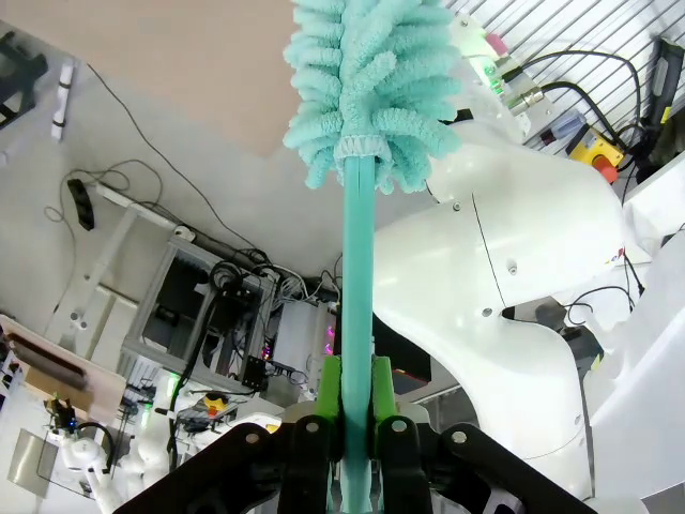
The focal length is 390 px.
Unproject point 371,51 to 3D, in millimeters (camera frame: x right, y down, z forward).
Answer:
(8, -66, 109)

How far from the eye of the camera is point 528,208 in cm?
28.8

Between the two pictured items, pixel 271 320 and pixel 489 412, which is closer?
pixel 489 412

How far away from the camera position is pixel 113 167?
163.0cm

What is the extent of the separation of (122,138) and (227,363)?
123.5 cm

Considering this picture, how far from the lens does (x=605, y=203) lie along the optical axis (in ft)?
0.863

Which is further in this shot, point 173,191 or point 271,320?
point 271,320

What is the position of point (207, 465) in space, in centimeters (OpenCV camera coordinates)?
(-3.6, 5.2, 8.7)

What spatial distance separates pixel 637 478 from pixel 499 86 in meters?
0.826

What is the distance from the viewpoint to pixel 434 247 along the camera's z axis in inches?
12.79

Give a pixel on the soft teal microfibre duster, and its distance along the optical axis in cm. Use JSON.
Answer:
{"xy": [370, 74], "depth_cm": 10.8}

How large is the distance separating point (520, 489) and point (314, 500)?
0.049 metres

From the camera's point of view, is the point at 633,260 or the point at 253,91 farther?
the point at 633,260

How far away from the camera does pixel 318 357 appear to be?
205.4 cm

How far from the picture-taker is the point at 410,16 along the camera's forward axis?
112mm

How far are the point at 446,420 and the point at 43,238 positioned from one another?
11.848ft

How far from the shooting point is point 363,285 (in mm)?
118

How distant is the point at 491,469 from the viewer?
0.279ft
